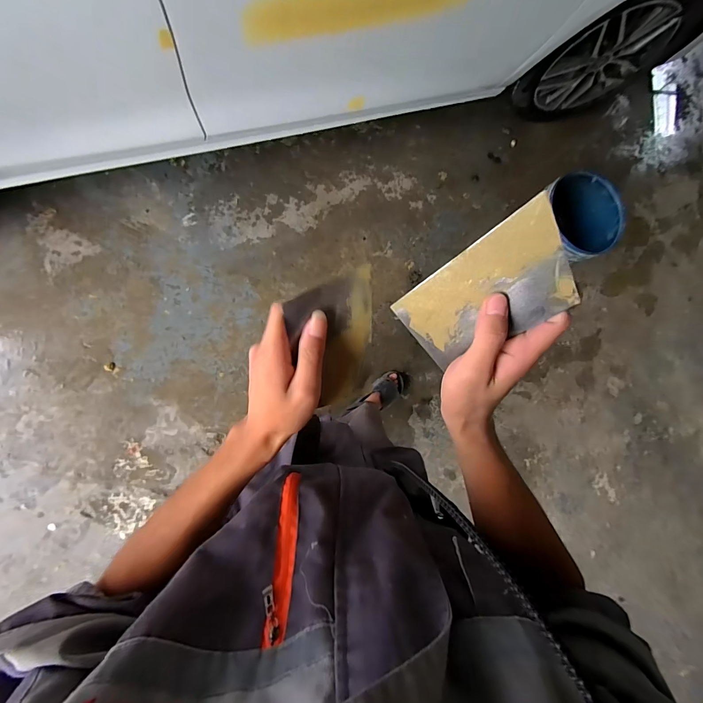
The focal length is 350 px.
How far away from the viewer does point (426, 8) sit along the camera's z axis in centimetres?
94.4

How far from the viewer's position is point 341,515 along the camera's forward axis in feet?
0.934

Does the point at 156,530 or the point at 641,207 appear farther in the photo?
the point at 641,207

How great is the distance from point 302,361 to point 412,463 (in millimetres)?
382

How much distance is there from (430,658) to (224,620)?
0.132 metres

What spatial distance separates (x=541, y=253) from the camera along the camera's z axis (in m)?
0.232

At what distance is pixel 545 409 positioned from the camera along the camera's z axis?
1455 millimetres

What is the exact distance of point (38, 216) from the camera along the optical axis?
1.178 meters

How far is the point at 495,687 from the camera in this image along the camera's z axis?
0.172 metres

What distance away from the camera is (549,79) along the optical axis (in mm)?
1294

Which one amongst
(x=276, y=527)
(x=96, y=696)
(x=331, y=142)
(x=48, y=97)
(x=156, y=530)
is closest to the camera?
(x=96, y=696)

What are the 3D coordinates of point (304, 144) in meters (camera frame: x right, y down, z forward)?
(-0.187, -0.818, 1.386)

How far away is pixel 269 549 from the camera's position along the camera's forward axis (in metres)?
0.257

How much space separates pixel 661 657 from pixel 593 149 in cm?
215.5

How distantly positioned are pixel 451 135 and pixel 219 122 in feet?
3.161

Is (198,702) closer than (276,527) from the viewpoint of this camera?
Yes

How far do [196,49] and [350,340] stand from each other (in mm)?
959

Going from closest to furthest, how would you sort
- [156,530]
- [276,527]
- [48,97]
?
[276,527], [156,530], [48,97]

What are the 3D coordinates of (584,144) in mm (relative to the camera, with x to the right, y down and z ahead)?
(1057, -941, 1587)

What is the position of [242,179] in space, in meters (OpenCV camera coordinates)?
(-0.408, -0.646, 1.314)

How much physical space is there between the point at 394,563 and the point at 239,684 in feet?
0.342

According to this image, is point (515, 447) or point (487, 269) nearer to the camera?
point (487, 269)

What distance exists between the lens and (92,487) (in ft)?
3.851
